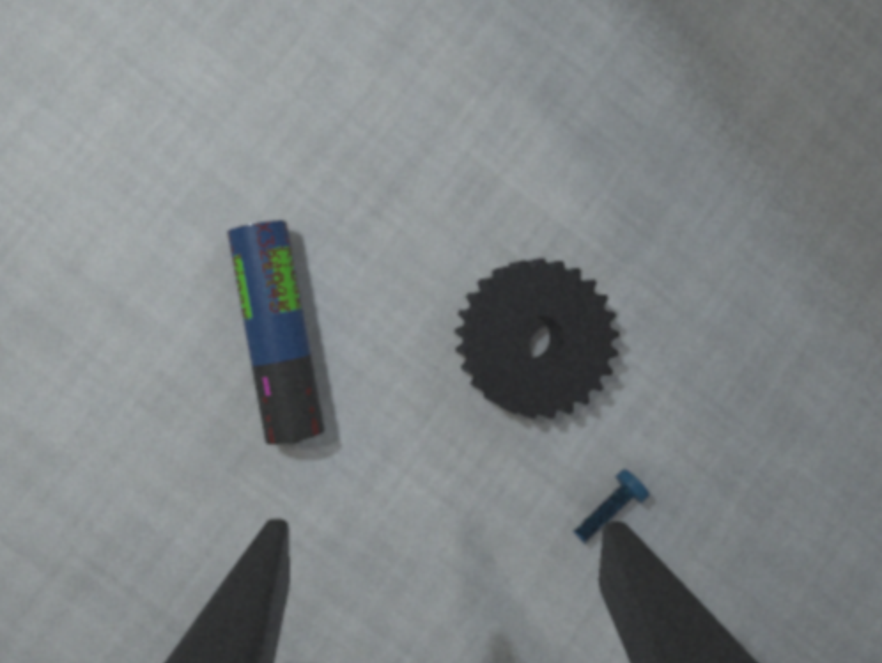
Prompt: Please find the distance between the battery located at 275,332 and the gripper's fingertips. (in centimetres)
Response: 10.9

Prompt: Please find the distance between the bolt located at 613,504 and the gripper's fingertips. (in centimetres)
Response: 13.3

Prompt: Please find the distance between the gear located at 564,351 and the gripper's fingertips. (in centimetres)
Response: 12.0

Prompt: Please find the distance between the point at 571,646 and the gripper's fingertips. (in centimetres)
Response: 14.7

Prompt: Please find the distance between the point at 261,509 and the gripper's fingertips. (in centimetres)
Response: 12.4

